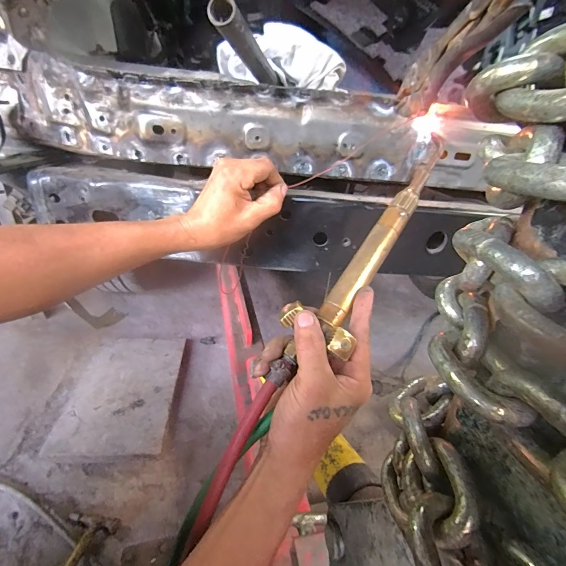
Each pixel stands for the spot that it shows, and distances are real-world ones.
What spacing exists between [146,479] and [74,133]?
2.476 feet

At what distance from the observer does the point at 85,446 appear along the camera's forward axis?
2.666 ft

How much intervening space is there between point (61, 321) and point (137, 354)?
0.365 metres

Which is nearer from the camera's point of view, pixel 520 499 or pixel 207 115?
pixel 520 499

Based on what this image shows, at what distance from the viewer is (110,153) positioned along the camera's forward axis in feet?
1.496

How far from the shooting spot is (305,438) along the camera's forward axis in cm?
24.9

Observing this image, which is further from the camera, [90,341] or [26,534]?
[90,341]

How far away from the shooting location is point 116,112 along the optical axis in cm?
42.5

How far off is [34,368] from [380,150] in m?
1.160

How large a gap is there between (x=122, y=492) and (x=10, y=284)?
2.245 feet

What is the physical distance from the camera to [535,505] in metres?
0.129

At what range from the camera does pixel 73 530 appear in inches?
27.24

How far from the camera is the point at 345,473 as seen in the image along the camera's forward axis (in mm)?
328

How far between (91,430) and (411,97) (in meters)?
0.992

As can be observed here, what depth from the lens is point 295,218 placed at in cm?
43.7

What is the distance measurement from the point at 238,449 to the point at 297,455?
0.162ft

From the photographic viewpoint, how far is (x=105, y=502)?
74.0 centimetres

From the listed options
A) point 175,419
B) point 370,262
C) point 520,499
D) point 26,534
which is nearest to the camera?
point 520,499

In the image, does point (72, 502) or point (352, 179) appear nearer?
point (352, 179)

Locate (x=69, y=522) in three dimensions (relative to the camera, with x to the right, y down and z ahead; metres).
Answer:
(-0.455, 0.510, 0.703)

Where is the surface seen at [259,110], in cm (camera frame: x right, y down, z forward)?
(-2.9, -21.6, 41.3)

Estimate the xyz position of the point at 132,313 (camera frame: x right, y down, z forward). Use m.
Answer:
(-0.620, 0.124, 1.358)

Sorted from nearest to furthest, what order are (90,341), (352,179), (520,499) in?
1. (520,499)
2. (352,179)
3. (90,341)
